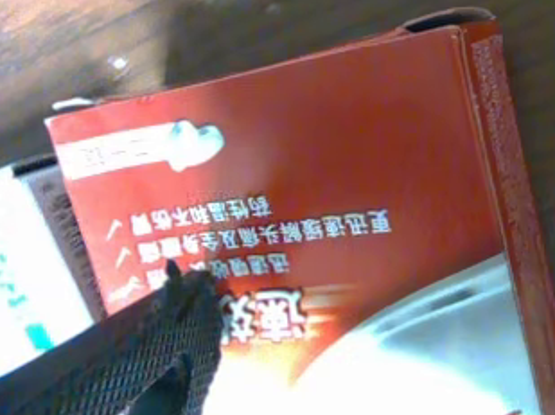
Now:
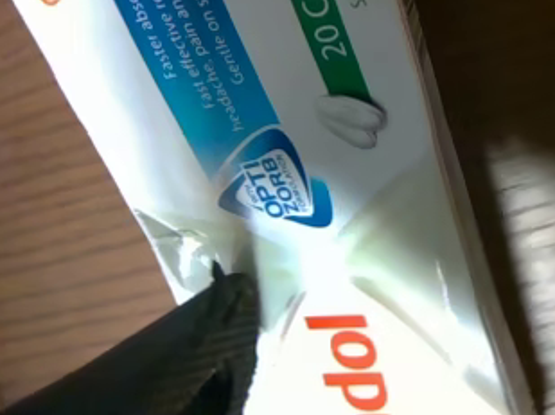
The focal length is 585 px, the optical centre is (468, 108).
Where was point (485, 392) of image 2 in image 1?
out of view
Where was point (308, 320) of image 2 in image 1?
out of view
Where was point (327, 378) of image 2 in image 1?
out of view
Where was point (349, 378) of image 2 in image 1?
out of view
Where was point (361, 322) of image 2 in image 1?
out of view
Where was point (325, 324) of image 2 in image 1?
out of view
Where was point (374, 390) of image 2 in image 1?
out of view
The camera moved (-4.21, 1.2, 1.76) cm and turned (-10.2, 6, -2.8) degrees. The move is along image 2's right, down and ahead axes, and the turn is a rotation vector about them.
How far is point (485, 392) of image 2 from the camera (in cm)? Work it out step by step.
Match in image 1: out of view, so can't triangulate
Depth: about 10.3 cm
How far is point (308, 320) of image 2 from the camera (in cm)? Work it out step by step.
Match in image 1: out of view, so can't triangulate
Depth: about 10.0 cm
